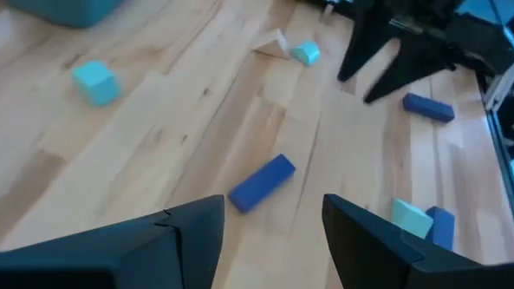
| approach-axis distance from the fingertips to the teal bin located at (73, 13) (inches) | 10.8 |
| planar gripper move to the teal bin located at (73, 13) (inches) | left: 8.7; up: 4.2 |
| EE vertical move in image to aim at the light teal cube located at (94, 76) | up |
